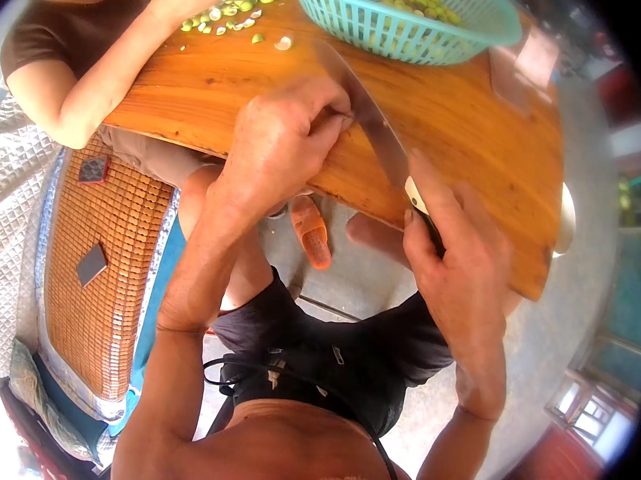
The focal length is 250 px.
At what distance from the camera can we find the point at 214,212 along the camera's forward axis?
187 mm

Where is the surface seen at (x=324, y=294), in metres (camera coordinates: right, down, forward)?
(0.017, 0.197, 0.884)

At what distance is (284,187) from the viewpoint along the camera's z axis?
0.182 metres

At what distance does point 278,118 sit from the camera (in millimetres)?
147

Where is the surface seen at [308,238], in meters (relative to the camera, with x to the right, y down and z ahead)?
(-0.040, -0.005, 0.850)

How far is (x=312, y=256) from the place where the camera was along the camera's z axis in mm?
852

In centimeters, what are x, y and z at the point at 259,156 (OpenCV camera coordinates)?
(-4.1, -5.9, 16.1)

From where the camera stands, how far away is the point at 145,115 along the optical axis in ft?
0.748

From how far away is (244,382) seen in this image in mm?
378

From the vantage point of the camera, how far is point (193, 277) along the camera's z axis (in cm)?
21.9

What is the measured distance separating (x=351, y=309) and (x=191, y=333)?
27.08 inches

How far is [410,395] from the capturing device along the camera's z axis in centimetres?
88.8

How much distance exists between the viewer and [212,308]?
0.869 ft

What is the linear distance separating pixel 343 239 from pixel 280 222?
0.232 metres
